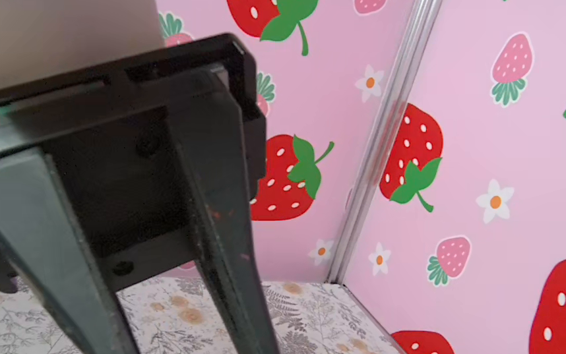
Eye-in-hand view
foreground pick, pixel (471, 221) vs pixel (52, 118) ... pixel (52, 118)
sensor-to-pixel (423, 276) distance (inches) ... 30
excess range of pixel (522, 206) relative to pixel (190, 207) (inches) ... 20
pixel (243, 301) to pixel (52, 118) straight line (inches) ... 3
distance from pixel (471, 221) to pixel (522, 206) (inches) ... 3
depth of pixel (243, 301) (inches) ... 4
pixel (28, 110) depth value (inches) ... 5
